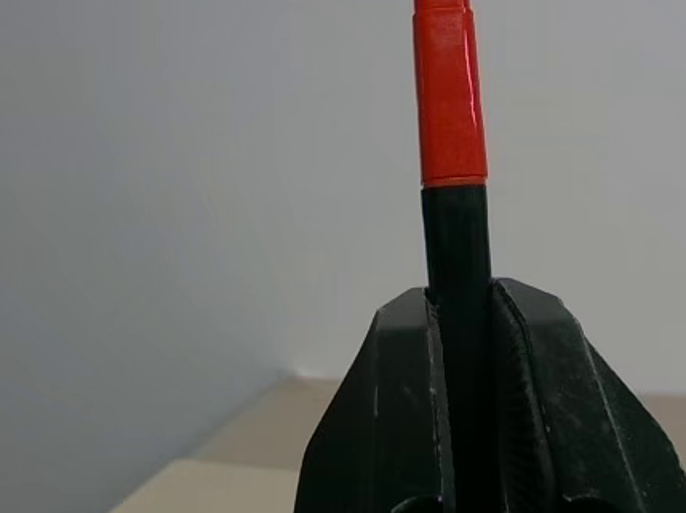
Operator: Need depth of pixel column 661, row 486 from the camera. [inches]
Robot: approximately 2.3in
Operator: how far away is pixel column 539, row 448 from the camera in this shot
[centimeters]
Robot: approximately 6.1cm
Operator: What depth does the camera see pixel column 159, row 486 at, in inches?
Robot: approximately 18.1in
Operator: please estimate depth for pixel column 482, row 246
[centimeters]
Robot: approximately 9.4cm
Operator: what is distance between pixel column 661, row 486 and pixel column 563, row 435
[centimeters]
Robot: approximately 1.0cm
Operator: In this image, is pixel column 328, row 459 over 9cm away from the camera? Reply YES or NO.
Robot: NO
